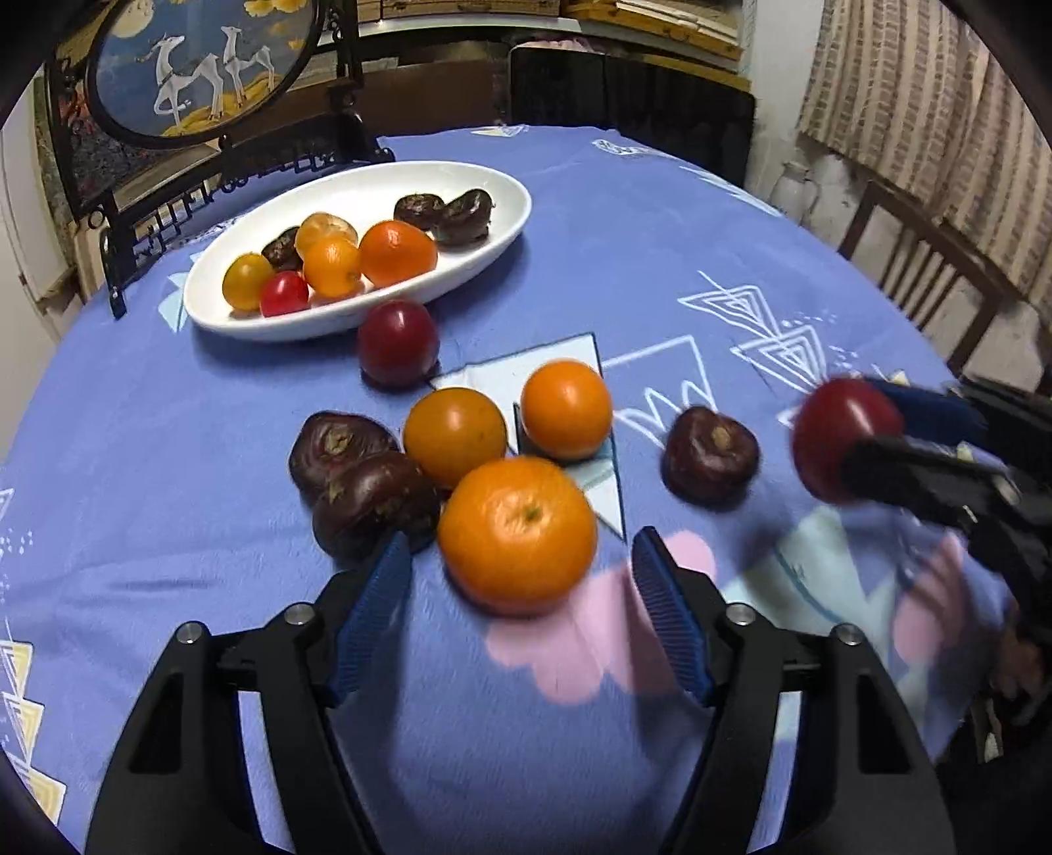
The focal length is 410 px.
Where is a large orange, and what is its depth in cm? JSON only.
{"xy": [517, 527], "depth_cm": 10.1}
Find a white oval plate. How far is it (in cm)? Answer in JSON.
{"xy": [363, 194], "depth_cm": 30.7}
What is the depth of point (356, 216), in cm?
29.4
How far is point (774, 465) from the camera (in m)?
0.161
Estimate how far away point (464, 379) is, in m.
0.187
